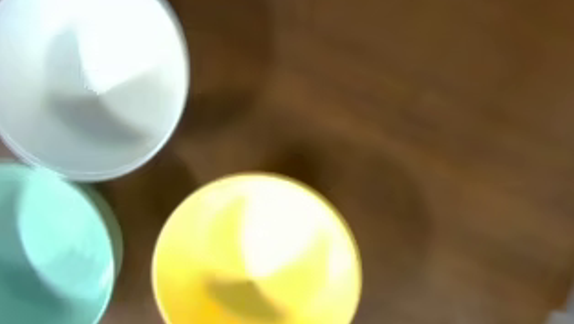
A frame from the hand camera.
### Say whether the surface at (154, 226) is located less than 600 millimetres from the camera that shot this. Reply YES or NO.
YES

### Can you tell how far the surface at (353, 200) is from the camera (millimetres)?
381

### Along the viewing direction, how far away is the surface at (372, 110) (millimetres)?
372

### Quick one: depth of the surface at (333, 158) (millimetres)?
379

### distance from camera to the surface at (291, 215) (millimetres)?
380

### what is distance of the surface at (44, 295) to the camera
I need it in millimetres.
410

